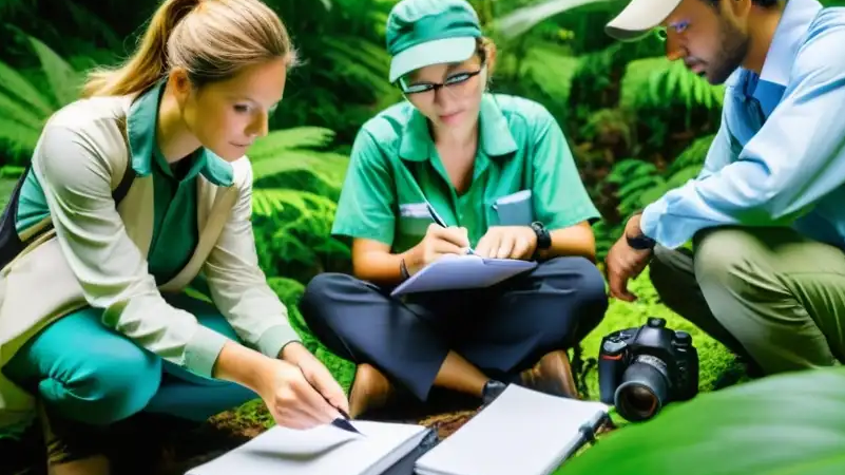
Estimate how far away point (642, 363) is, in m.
1.459
